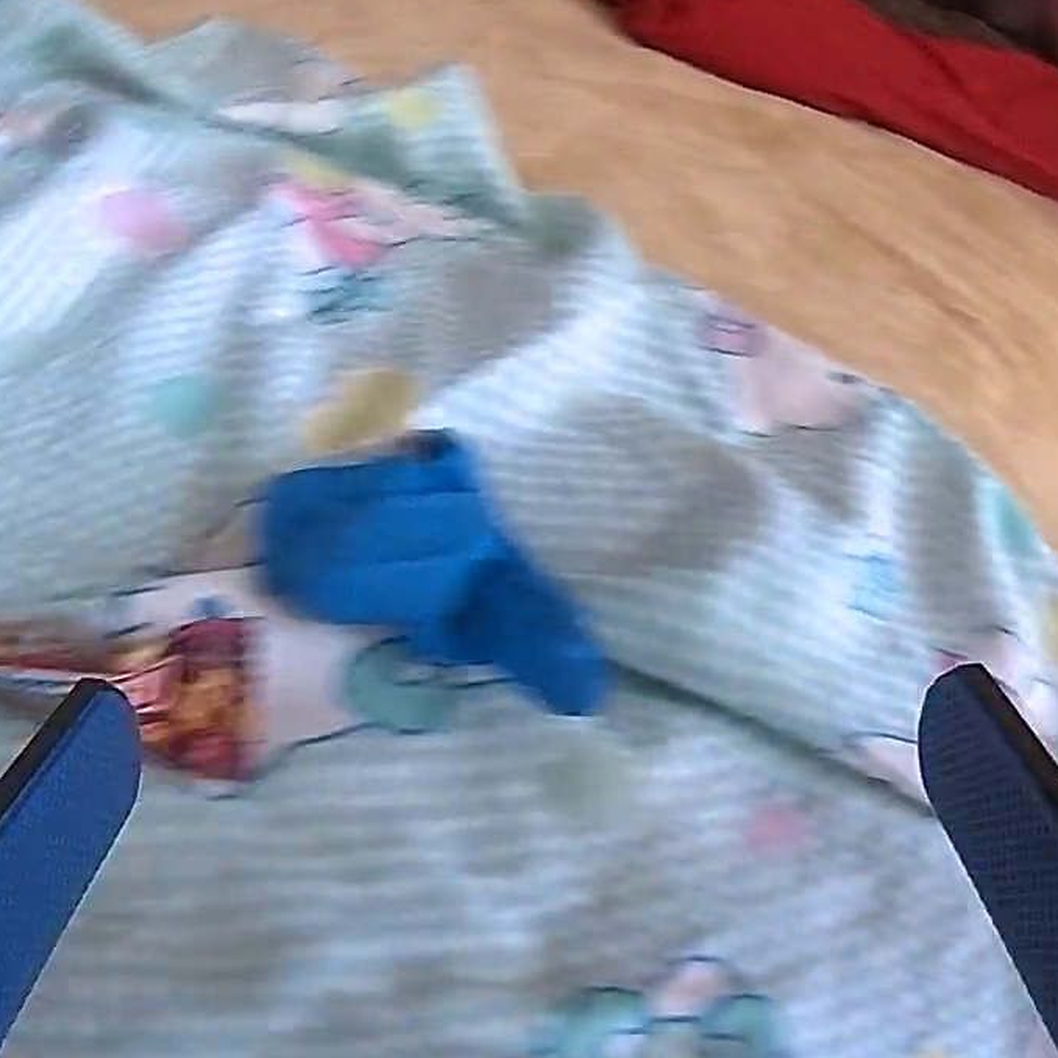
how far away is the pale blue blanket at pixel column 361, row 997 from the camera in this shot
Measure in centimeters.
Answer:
approx. 15 centimeters
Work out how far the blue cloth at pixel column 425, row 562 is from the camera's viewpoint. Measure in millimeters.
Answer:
approx. 196 millimeters
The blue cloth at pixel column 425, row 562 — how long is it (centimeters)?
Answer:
approx. 7 centimeters
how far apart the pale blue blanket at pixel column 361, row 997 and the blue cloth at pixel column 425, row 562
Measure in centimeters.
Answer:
approx. 9 centimeters
